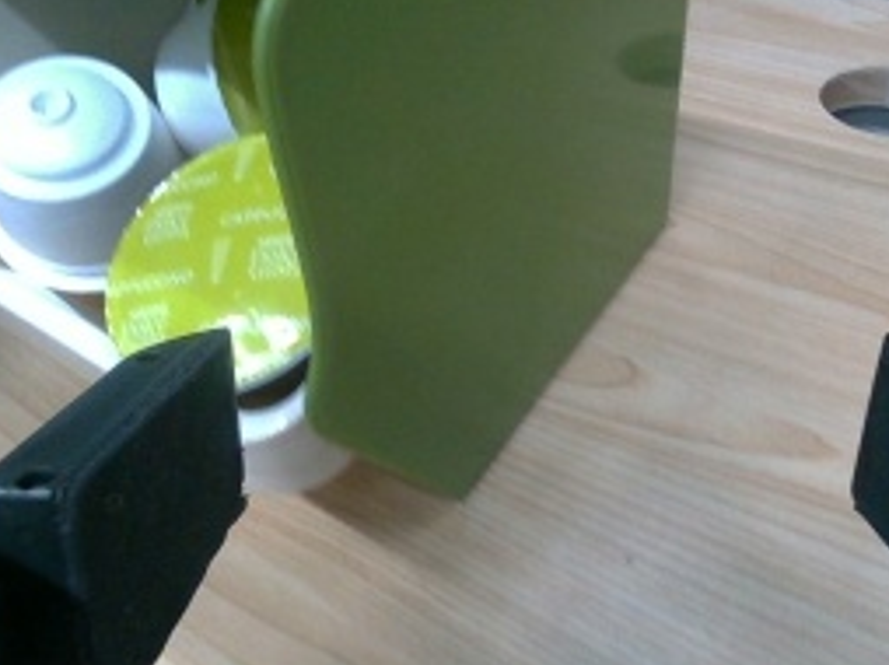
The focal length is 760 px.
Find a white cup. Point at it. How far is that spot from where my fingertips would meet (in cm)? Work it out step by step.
Where the fingertips would meet: at (531, 397), depth ≈ 11.2 cm
White cup: at (71, 152), depth ≈ 15.5 cm
Forward = object depth - fingertip depth = 15.5 - 11.2 = 4.3 cm
Right of the fingertips ≈ -9.1 cm
Down from the fingertips ≈ -4.7 cm
Distance = √(forward² + right² + down²) = √(4.3² + (-9.1)² + (-4.7)²) = 11.1 cm
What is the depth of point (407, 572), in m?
0.17
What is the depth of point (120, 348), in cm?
13.2
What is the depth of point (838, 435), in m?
0.18
